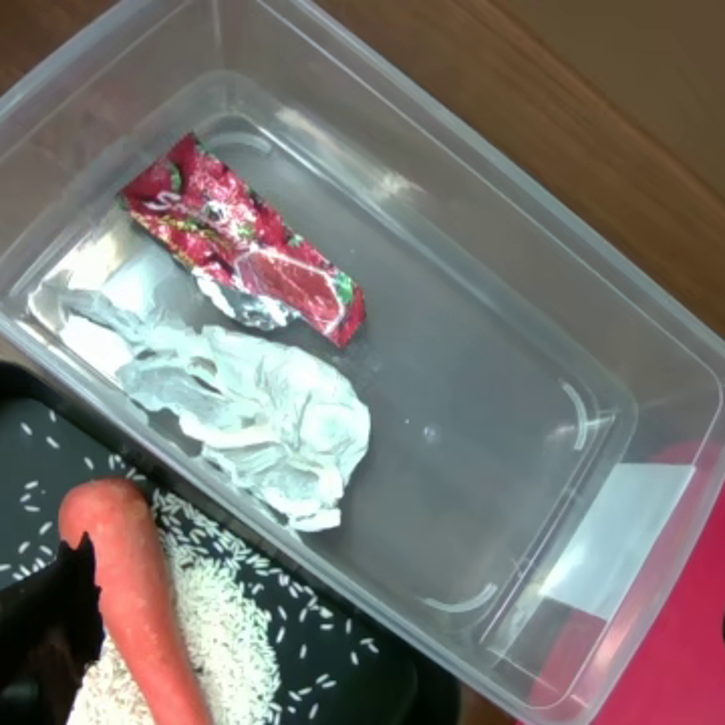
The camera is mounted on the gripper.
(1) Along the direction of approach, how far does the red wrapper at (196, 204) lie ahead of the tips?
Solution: 27.6 centimeters
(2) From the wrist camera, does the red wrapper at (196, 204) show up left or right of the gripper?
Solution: Left
